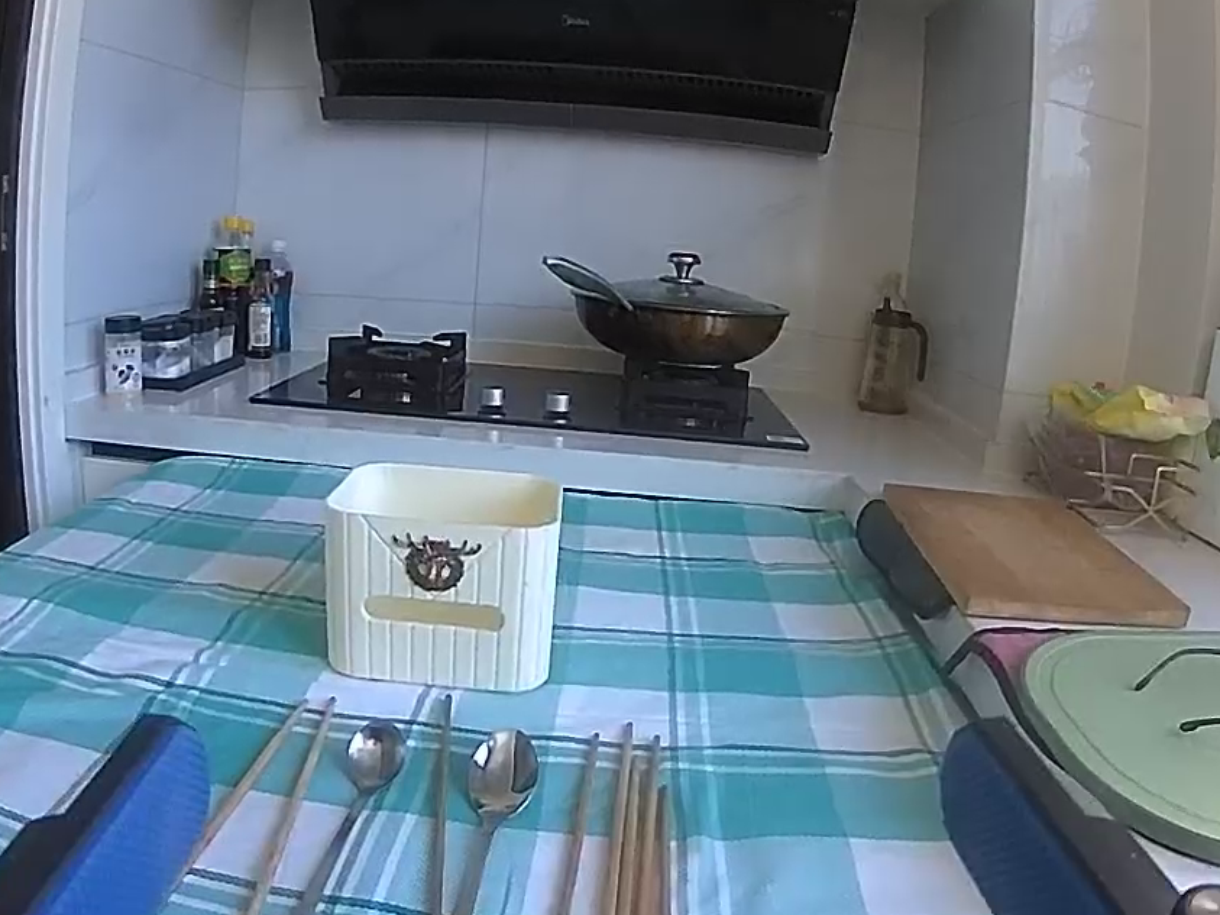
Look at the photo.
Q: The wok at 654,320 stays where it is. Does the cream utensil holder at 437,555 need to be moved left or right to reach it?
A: right
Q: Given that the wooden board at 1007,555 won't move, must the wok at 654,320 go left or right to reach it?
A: right
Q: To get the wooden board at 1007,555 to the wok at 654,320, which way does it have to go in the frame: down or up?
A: up
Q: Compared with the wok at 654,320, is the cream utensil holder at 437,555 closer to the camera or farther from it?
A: closer
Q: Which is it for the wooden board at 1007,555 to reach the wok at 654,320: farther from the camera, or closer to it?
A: farther
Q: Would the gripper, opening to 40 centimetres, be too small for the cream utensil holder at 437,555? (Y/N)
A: N
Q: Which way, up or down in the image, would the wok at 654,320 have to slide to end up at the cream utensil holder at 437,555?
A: down
